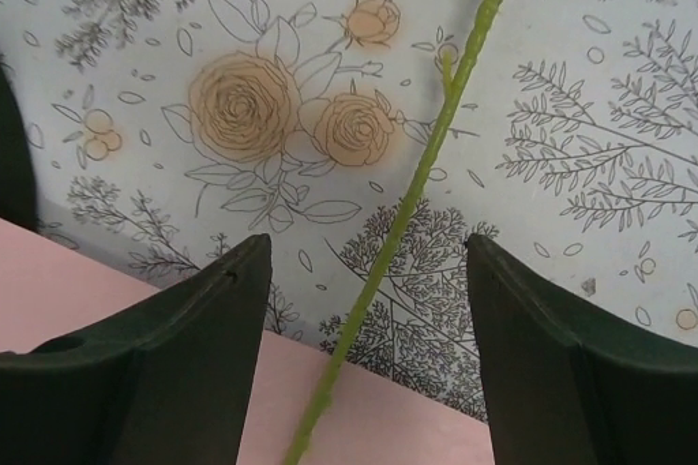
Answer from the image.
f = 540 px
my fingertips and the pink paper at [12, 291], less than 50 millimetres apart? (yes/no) no
